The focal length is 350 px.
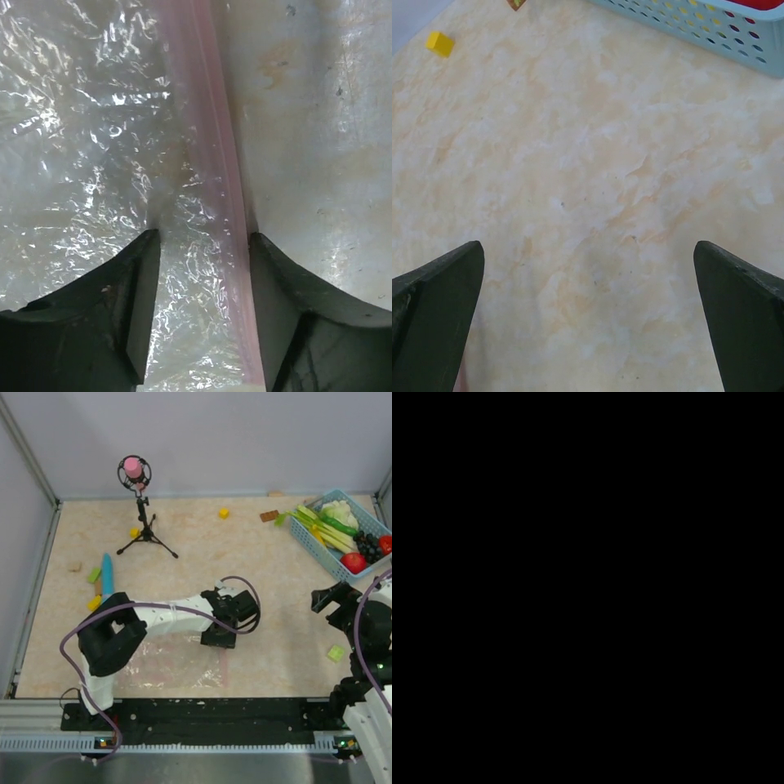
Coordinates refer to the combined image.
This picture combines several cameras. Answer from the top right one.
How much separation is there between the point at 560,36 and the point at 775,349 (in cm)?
39.8

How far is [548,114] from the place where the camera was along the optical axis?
0.386 meters

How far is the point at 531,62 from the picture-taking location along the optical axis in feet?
1.380

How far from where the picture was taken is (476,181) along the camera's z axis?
42.4 cm

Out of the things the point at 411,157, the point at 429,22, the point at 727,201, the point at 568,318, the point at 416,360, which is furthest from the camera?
the point at 429,22

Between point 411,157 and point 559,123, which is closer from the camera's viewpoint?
point 559,123

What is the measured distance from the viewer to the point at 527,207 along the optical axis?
1.213 ft

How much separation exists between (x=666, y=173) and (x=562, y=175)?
0.110 m

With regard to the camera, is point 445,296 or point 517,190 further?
point 517,190

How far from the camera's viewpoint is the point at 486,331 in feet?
1.185

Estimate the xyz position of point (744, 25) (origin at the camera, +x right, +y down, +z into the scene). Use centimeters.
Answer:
(10.0, -10.8, 22.1)

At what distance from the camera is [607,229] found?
1.028 feet

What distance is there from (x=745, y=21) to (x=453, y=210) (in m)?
0.364

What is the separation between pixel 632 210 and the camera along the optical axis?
305mm

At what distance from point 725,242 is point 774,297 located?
0.182 m

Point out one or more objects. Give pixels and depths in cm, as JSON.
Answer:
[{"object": "basket", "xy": [741, 33], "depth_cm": 23.1}]

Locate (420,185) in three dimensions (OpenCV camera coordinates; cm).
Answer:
(-22.7, -1.4, 48.4)

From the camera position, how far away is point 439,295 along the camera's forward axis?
0.106m
